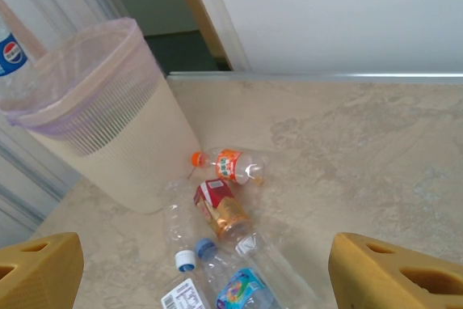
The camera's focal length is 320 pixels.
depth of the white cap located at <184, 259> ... 0.48 m
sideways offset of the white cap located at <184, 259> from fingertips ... Left: 0.03 m
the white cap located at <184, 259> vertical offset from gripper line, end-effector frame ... Down: 0.32 m
